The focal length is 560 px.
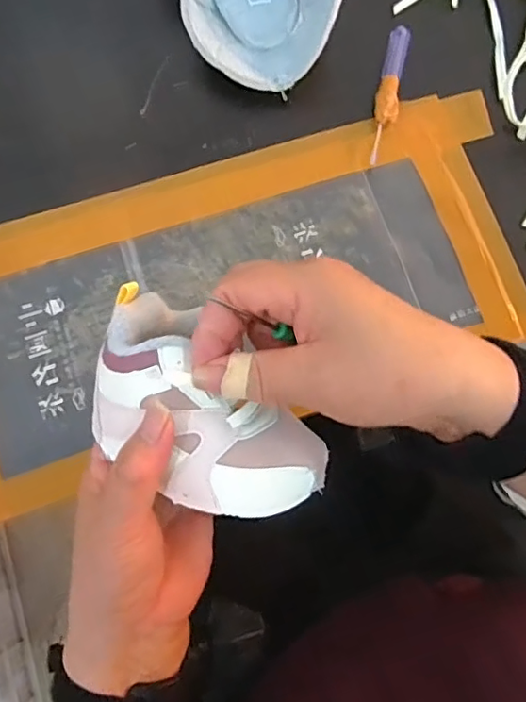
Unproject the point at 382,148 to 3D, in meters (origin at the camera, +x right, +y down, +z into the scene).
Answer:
(0.093, -0.157, 0.434)

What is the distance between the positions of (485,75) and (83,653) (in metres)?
0.492

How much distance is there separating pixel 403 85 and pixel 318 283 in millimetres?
298

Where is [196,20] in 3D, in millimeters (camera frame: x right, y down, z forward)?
(-52, -258, 436)

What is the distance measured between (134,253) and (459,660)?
0.327m

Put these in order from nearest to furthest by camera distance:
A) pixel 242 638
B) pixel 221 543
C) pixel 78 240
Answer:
pixel 242 638
pixel 221 543
pixel 78 240

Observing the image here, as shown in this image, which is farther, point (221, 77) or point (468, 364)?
point (221, 77)

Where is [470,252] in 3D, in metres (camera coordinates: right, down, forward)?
(0.155, -0.073, 0.416)

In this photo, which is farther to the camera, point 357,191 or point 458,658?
point 357,191

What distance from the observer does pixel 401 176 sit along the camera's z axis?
1.420 ft

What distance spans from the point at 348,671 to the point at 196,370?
18.0 cm

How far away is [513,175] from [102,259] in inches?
12.74

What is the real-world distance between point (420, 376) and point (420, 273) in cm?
20.1

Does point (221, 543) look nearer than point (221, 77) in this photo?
Yes

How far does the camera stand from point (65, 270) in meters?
0.413

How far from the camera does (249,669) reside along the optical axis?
0.315 metres

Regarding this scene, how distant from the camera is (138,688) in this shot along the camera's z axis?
0.280m

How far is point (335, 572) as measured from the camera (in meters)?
0.390

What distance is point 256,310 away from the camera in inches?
9.91

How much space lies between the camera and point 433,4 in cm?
47.0

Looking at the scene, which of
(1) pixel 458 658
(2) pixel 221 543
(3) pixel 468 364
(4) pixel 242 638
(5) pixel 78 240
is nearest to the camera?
(3) pixel 468 364

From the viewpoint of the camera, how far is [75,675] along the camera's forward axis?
27.3 cm

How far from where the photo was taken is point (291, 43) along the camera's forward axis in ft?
1.454
